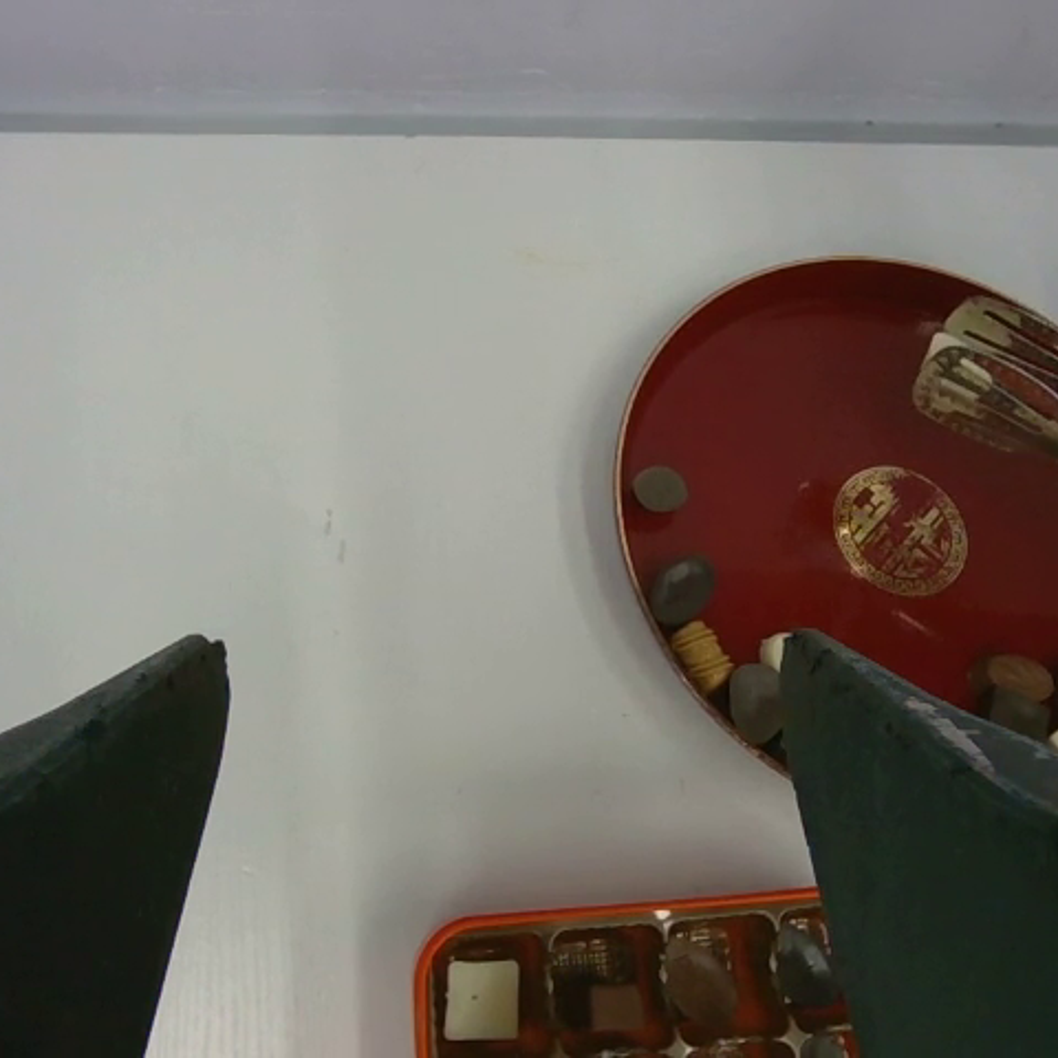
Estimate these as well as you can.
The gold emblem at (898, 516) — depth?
47.7 cm
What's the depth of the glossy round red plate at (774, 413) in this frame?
49.1 cm
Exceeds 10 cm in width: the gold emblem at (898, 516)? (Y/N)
N
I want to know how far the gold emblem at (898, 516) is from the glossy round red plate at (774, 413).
8.0 cm
